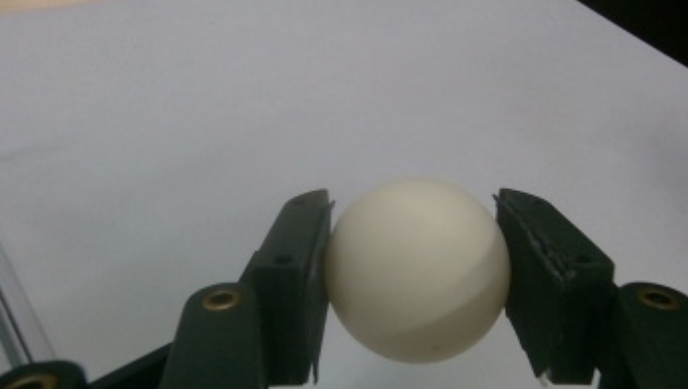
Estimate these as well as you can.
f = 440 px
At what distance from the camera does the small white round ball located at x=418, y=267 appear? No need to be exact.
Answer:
7 cm
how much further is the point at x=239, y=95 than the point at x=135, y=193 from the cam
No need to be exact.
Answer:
6 cm
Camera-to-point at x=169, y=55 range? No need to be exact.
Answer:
28 cm
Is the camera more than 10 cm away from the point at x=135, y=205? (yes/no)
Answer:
yes
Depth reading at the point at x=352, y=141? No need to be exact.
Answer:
27 cm
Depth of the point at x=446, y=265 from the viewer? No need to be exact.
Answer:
7 cm
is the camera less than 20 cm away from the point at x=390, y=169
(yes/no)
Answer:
no
